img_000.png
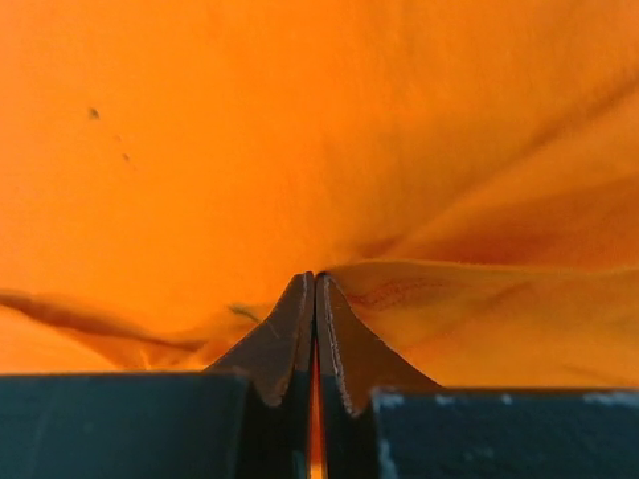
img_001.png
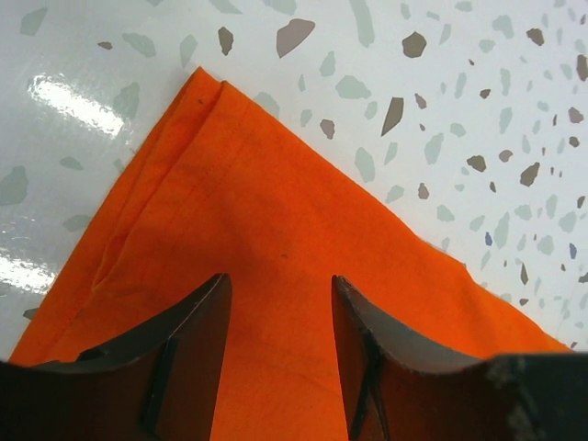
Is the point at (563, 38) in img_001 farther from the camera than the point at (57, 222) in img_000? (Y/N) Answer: Y.
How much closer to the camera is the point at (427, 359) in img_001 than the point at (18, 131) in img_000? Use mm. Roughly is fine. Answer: 132 mm.
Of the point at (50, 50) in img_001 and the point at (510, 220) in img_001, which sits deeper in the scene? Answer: The point at (510, 220) in img_001.
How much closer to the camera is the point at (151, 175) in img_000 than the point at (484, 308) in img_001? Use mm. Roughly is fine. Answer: 67 mm.
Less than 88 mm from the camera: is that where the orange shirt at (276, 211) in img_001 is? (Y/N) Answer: N.
